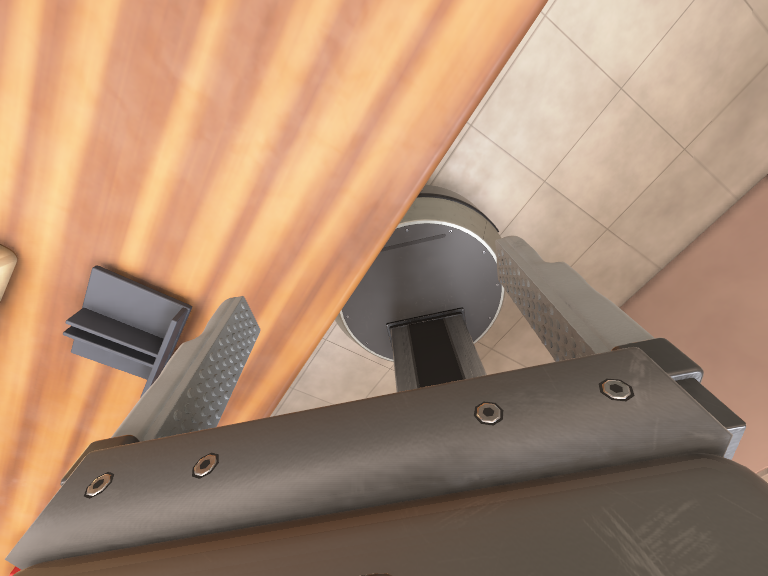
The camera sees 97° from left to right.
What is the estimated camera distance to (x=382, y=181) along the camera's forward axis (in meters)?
0.335

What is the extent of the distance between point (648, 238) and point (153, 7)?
1434 mm

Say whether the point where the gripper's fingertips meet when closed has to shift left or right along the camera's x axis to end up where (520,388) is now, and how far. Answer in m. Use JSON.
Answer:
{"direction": "right", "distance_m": 0.030}

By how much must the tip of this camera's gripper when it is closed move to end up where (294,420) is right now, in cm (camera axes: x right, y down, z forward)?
(-1.1, 2.6, -8.7)

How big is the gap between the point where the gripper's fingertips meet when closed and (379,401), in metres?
0.091

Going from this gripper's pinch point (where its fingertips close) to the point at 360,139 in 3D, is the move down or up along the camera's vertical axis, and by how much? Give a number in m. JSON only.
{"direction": "up", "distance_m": 0.136}

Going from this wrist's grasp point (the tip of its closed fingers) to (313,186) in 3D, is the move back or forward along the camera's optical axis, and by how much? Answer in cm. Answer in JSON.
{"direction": "forward", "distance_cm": 18.2}

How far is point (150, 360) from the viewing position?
0.384m

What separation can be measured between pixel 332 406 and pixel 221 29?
33.0cm

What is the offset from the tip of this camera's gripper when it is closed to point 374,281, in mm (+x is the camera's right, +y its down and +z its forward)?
(-20, -17, 786)

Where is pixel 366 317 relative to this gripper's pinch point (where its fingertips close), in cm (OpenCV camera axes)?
(-4.5, 8.6, 84.3)

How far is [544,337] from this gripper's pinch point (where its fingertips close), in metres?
0.073

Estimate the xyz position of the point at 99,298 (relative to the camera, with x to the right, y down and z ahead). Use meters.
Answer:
(-0.305, 0.011, 0.367)

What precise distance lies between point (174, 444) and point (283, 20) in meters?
0.319

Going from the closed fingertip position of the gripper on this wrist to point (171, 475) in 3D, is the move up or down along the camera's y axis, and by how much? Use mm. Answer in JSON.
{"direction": "down", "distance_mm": 34}

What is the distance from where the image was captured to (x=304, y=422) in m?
0.064

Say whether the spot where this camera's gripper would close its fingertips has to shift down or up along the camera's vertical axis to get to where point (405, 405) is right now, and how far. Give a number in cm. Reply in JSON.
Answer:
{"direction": "down", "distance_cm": 2.2}

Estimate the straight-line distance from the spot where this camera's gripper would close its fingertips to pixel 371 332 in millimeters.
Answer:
881

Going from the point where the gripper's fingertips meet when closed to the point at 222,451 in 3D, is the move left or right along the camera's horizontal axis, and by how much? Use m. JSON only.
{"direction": "left", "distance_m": 0.024}

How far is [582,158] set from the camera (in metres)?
1.048
